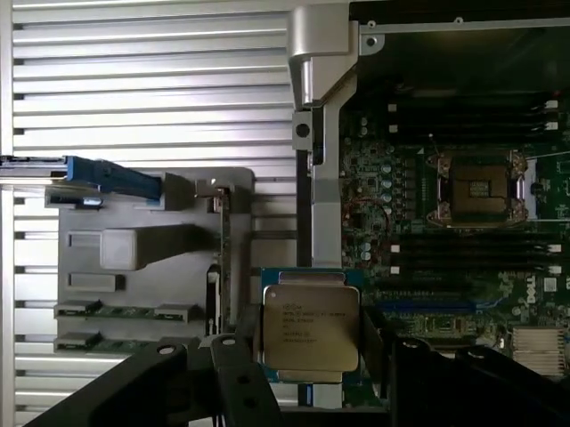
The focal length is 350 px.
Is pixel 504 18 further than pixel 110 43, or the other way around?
pixel 110 43

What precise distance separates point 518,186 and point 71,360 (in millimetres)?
513

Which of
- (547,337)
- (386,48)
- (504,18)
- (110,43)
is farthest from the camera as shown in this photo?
(110,43)

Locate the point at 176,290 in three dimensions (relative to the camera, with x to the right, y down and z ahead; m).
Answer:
(-0.117, 0.079, 0.380)

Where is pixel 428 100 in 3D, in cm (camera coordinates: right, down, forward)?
(14.5, -11.8, 35.0)

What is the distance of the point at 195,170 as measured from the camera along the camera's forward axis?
383mm

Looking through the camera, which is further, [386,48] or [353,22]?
[386,48]

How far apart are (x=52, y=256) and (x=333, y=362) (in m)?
0.39

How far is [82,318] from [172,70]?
11.16 inches

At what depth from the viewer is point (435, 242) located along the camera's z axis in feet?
1.14

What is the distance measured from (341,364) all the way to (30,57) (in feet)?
1.57

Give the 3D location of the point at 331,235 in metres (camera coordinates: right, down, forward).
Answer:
(0.028, 0.010, 0.205)

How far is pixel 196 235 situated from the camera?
0.38m

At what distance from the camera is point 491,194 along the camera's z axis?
0.34 m

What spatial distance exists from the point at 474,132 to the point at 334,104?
0.654ft

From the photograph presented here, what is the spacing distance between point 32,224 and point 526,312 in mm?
540

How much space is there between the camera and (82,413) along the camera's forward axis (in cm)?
7.0

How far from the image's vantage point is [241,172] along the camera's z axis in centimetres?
37.9

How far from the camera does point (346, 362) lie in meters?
0.14

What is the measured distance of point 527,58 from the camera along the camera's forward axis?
10.13 inches

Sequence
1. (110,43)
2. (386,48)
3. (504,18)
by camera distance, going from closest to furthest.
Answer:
(504,18)
(386,48)
(110,43)

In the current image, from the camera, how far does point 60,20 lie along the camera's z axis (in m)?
0.40

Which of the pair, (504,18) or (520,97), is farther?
(520,97)
